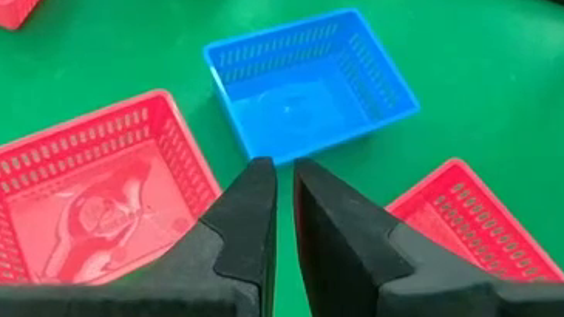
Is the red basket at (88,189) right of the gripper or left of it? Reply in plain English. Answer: The red basket lies to the gripper's left.
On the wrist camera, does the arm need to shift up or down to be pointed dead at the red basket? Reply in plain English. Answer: For pointing at the red basket, the required shift in the wrist image is down.
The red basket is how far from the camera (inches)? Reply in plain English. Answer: The picture puts the red basket at a depth of 15.2 in.
